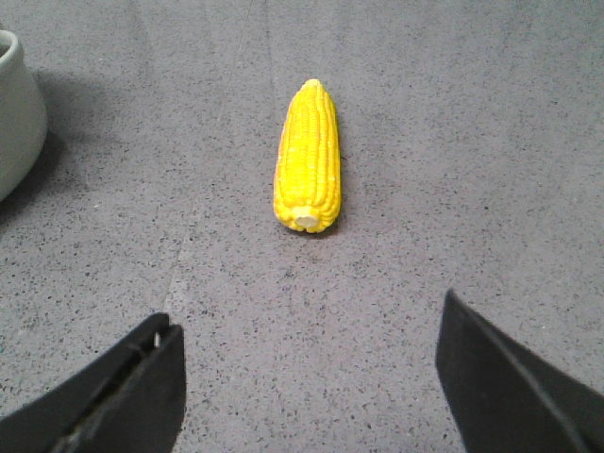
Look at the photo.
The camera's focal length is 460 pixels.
Point 436,191 closer than point 349,74?
Yep.
How distant is point 570,327 from point 436,191, in inches?
6
Of the two, point 570,327 and point 425,182, which is closest to the camera?
point 570,327
Tell me how far into the scene point 293,187 sits, measured from the camera. Use inches.
13
Distance of point 601,209 from the lens, in inches?
15
Tell me how far into the scene point 71,212 sits, measured from the camera. Use inches.
15
I'd like to know the distance between point 601,209 and point 293,187. Use inches.
10
Judging from the image, how far is point 71,212 from point 349,74, in inches?
12
